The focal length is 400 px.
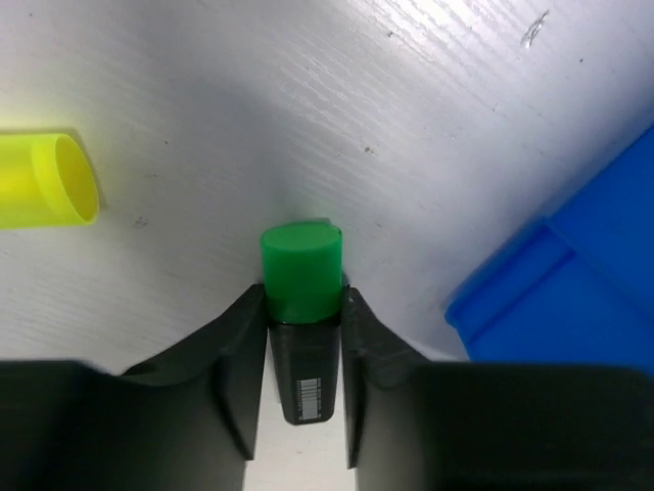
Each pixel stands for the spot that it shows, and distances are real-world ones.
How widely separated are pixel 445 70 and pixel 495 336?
0.09 m

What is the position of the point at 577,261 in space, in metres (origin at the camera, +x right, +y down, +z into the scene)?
(0.080, 0.004, 0.122)

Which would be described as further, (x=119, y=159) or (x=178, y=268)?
(x=178, y=268)

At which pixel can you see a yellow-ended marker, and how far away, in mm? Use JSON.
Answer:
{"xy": [46, 179], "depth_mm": 102}

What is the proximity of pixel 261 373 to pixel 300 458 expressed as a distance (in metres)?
0.15

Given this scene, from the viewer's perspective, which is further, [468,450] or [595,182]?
[595,182]

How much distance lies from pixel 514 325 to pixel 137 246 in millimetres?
129

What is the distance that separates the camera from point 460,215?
0.453 ft

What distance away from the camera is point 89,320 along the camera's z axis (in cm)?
15.2

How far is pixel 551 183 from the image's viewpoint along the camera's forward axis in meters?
0.13

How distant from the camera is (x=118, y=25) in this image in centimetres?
9.6

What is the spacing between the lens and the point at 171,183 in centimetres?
12.2

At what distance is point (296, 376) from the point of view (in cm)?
14.9

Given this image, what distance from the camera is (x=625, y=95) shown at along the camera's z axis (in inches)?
4.63

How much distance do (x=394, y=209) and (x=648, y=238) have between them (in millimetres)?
70

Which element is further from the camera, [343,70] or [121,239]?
[121,239]

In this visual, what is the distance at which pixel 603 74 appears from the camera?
0.372 ft

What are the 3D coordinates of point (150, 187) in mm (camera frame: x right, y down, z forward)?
(-51, -19, 122)
